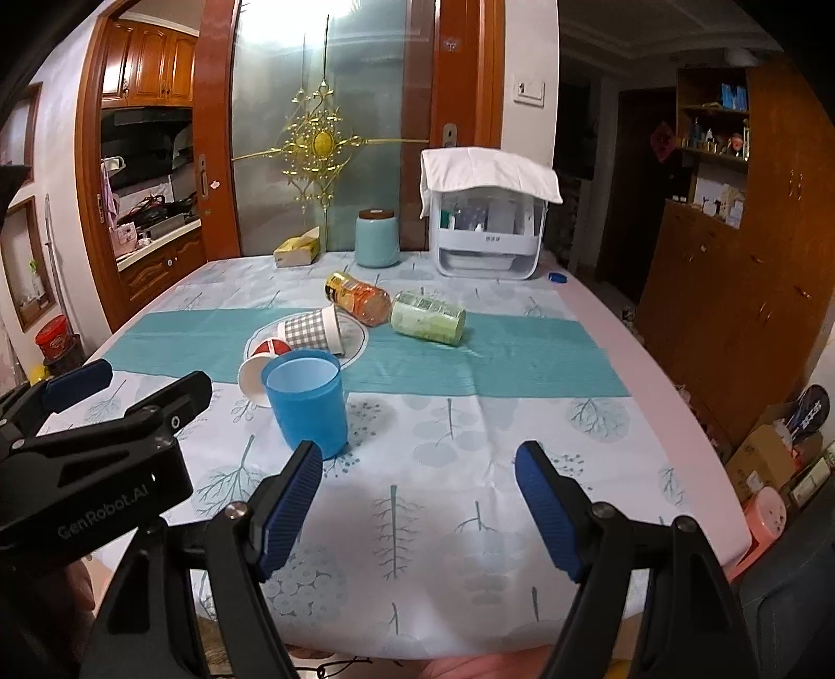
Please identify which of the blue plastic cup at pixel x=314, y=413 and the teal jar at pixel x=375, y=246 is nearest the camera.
blue plastic cup
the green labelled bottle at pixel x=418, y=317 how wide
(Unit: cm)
6.1
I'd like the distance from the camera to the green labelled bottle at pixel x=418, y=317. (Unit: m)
0.465
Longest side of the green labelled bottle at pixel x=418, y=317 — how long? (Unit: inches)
4.4
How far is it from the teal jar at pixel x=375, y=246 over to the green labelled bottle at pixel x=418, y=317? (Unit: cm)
35.2
